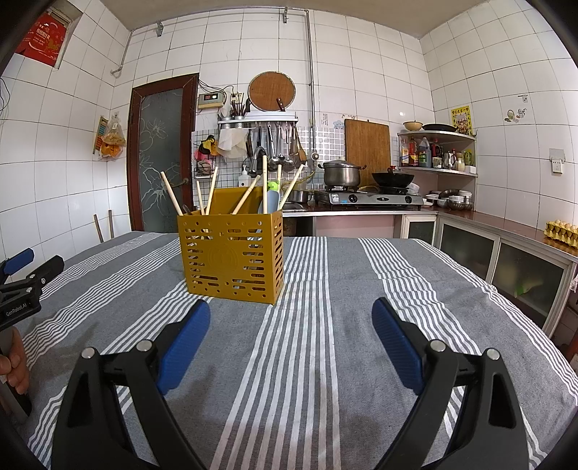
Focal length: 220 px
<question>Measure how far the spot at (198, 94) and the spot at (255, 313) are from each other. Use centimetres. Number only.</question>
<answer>180</answer>
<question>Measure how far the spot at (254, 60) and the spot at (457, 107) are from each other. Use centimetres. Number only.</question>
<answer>187</answer>
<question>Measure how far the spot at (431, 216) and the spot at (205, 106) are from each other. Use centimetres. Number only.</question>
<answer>183</answer>
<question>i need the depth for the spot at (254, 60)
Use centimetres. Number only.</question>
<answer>138</answer>
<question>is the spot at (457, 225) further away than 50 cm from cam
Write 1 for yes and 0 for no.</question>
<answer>1</answer>
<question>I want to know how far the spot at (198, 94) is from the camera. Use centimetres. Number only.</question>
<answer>140</answer>
